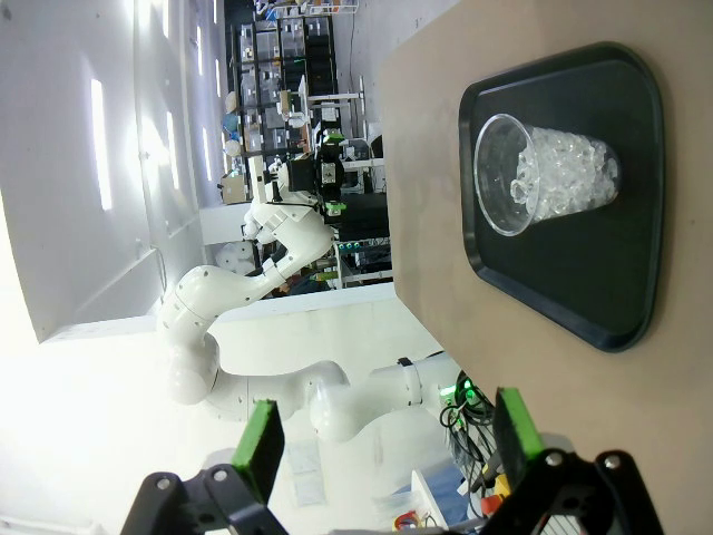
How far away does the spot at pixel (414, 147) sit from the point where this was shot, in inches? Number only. 29.1
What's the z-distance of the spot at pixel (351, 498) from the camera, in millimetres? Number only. 2245
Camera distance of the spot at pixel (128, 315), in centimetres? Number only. 318.4
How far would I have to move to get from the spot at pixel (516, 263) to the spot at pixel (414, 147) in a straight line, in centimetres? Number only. 37.1
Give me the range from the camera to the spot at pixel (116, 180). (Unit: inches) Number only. 123.1
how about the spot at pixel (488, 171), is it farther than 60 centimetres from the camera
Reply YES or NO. NO
